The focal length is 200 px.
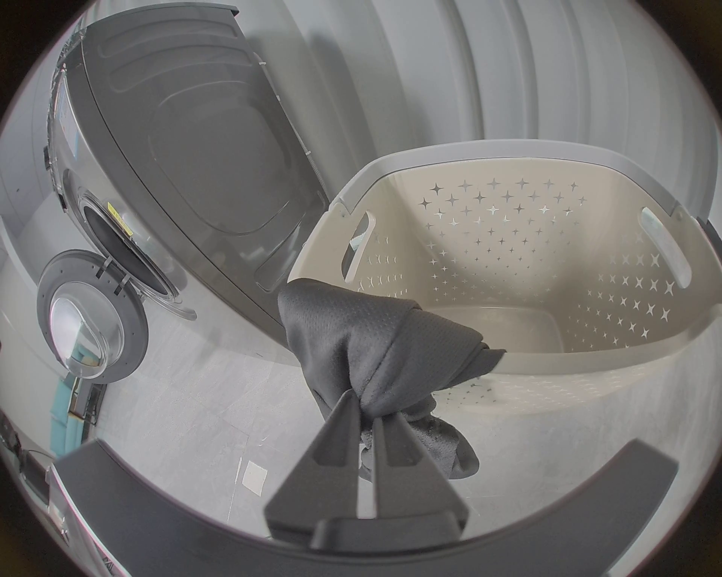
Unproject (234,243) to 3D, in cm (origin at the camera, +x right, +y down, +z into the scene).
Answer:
(-19.0, -6.6, 25.5)

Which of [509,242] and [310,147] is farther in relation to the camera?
[310,147]

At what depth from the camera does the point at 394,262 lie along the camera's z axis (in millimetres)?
301

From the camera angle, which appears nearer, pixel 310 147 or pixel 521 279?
pixel 521 279

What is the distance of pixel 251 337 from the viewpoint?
0.354 m

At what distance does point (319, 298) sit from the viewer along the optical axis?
0.314 feet

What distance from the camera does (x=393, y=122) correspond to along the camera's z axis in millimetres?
449

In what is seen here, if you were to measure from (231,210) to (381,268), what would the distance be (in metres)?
0.242

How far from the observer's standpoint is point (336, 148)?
0.531m

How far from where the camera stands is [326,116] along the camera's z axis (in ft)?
1.534

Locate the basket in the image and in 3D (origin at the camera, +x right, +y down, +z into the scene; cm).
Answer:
[526, 247], at (27.1, -6.6, 26.0)

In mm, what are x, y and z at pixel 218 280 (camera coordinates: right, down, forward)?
(-196, -10, 231)

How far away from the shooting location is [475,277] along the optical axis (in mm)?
347

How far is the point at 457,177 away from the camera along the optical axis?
22.5cm

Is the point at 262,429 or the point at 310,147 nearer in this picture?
the point at 262,429

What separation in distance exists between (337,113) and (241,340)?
2.260 ft

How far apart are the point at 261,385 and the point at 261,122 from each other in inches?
25.67

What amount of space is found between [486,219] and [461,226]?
0.130ft
